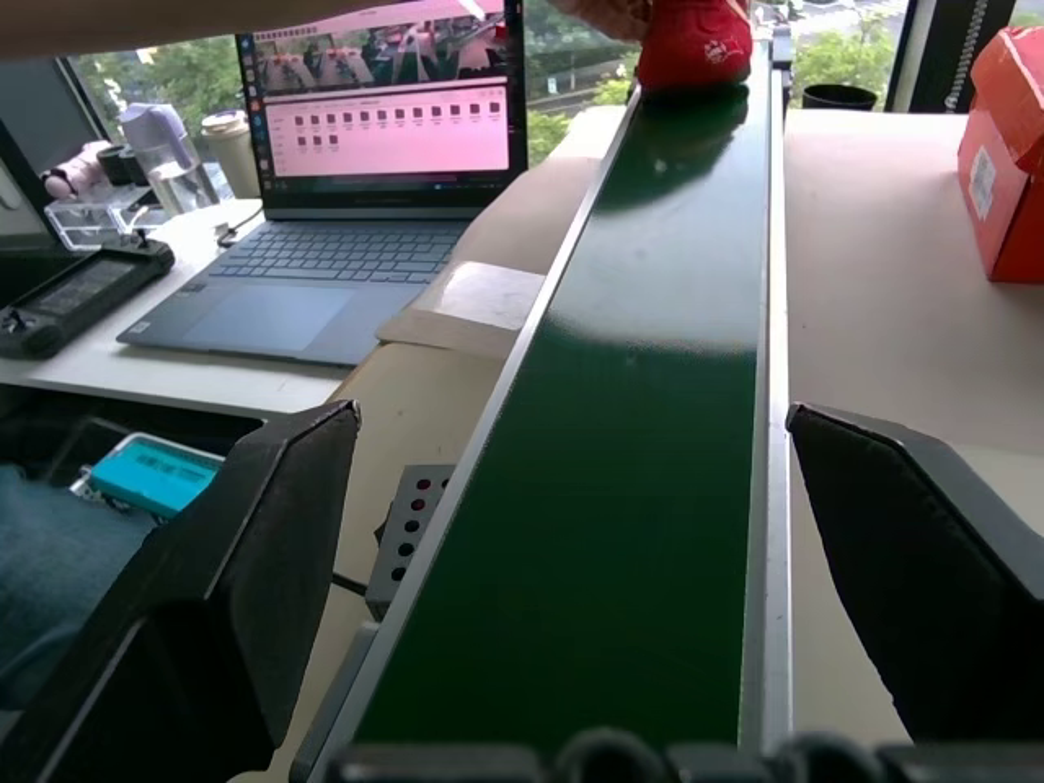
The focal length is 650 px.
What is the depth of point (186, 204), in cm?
76.5
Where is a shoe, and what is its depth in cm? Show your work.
Position in the image: (697, 44)
Edges: (643, 47), (751, 47)
Apparent size = 751 - 643 = 108 px
Physical size ≈ 6.4 cm
Depth = focal length * physical size / apparent size = 650 * 6.4 / 108 = 38.5 cm
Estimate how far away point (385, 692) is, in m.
0.136
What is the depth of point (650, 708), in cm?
12.5
